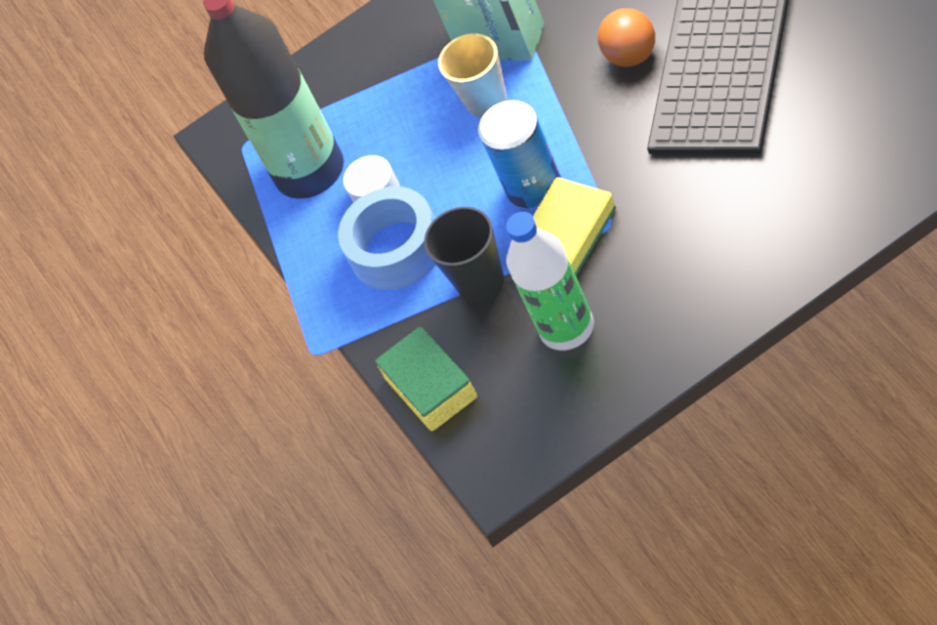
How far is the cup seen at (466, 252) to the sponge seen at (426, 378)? About 0.17m.
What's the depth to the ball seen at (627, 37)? About 2.95m.
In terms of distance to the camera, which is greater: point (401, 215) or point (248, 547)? Point (248, 547).
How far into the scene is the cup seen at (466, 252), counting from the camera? About 2.88m.
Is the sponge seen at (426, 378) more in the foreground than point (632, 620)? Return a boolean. True
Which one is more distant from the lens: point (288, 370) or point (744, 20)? Point (288, 370).
